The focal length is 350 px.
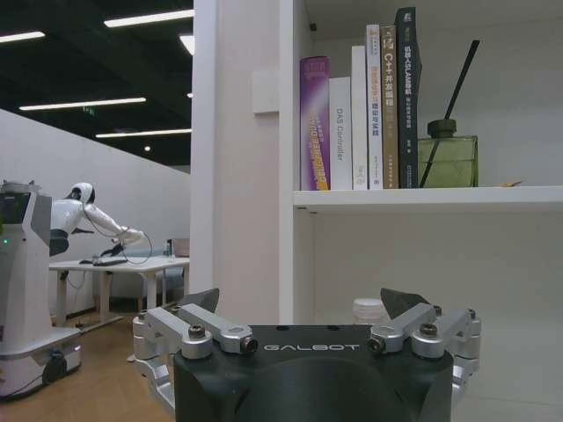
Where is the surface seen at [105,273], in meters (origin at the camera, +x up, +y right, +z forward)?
(-0.608, -1.840, 3.580)

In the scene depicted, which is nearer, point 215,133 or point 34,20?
point 215,133

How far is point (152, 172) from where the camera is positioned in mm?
5239

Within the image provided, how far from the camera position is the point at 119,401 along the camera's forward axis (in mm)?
2049

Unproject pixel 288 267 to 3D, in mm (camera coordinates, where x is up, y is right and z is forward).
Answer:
(-66, 9, 437)

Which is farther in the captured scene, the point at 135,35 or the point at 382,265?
the point at 135,35

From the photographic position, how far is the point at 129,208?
470.3 cm

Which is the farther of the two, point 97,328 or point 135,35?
point 135,35

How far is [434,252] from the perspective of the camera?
626mm

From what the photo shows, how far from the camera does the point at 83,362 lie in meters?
2.631

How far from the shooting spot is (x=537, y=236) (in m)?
0.594

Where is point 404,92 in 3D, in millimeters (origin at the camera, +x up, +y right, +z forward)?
(167, 166, 468)

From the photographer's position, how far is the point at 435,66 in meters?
0.637

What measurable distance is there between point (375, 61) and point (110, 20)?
4913 mm

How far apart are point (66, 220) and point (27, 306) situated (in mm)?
664

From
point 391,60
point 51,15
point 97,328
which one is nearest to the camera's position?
point 391,60

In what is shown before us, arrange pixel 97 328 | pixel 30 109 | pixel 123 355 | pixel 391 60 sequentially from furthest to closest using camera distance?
pixel 30 109 > pixel 97 328 > pixel 123 355 > pixel 391 60

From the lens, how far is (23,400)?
2059 millimetres

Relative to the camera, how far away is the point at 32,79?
5910 millimetres

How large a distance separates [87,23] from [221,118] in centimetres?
458.1

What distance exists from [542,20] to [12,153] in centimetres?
411.7

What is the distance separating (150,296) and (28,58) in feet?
16.808

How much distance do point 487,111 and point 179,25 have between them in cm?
509.5
